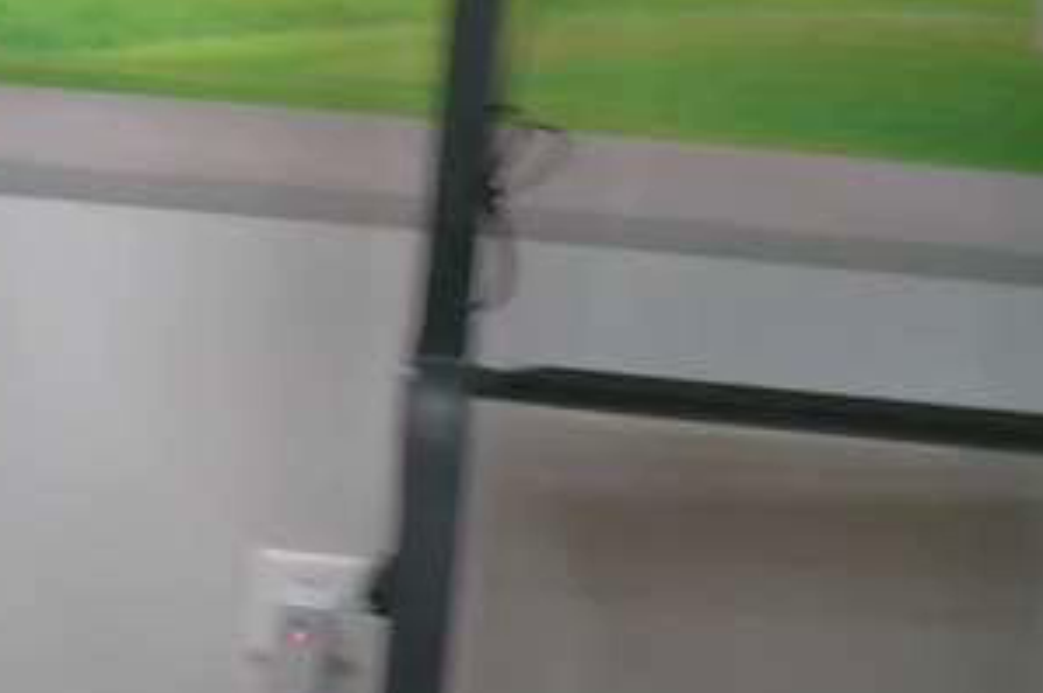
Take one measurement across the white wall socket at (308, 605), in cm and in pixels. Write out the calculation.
Real size: about 9.0 cm
Edge pixels: (245, 601), (360, 610)
Apparent size = sqrt((360 - 245)^2 + (610 - 601)^2) = 115 px
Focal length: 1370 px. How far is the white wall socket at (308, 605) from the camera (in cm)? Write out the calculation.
Depth = focal length * real size / apparent size = 1370 * 9.0 / 115 = 107.2 cm
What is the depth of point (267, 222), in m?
1.058
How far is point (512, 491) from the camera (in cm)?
106.8
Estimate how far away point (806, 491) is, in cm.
106.1
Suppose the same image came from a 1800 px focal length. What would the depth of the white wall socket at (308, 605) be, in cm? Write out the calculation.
Depth = focal length * real size / apparent size = 1800 * 9.0 / 115 = 140.9 cm
